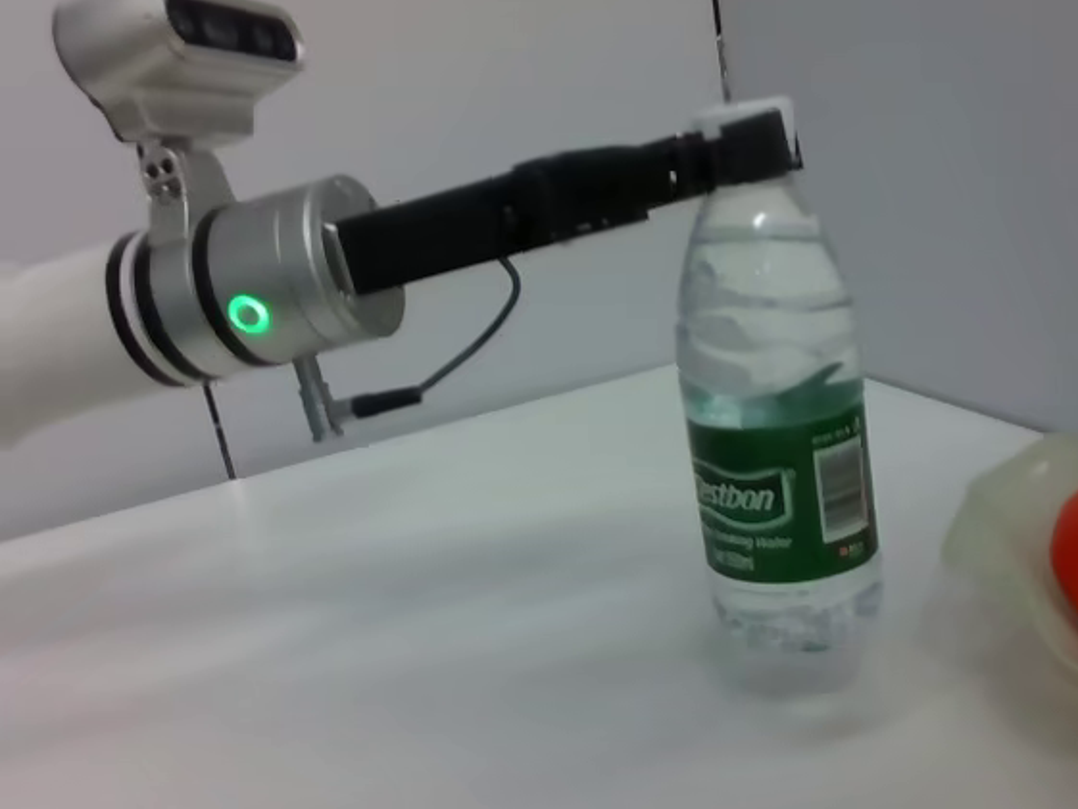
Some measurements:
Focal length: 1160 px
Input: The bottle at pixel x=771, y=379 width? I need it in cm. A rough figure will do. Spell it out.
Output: six centimetres
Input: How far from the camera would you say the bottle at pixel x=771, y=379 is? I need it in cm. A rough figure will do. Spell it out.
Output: thirty-seven centimetres
